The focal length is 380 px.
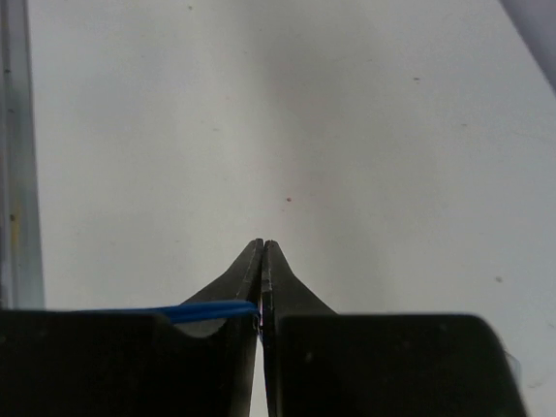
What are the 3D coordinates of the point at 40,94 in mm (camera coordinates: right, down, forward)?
(-284, -136, 449)

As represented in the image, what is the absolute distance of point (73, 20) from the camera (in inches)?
19.37

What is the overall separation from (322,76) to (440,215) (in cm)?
23.6

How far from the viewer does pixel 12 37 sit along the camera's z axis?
48.5 centimetres

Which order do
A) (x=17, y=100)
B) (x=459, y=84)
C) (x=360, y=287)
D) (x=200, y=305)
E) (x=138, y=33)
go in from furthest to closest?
(x=459, y=84), (x=138, y=33), (x=17, y=100), (x=360, y=287), (x=200, y=305)

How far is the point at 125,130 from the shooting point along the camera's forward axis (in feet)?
1.463

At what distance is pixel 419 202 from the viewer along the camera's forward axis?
1.500ft

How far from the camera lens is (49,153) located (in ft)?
1.394

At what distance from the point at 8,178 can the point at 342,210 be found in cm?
37.4

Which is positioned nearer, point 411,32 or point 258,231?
point 258,231

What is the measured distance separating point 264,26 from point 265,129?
0.167m

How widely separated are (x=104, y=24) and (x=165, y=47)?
0.087 meters

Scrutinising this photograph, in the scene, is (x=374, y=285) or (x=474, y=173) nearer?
(x=374, y=285)

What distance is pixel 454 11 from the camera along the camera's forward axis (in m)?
0.582

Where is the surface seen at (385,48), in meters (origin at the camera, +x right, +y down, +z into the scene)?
(0.153, -0.229, 0.538)

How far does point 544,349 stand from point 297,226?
0.994 ft

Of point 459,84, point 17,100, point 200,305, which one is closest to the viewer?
point 200,305

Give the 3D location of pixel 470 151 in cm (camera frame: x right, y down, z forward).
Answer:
(25.2, -7.4, 49.2)

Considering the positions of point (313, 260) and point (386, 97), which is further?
point (386, 97)

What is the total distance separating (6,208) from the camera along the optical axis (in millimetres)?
400

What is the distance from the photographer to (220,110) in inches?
18.50

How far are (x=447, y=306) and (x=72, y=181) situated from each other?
1.434 feet

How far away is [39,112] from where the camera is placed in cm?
44.1
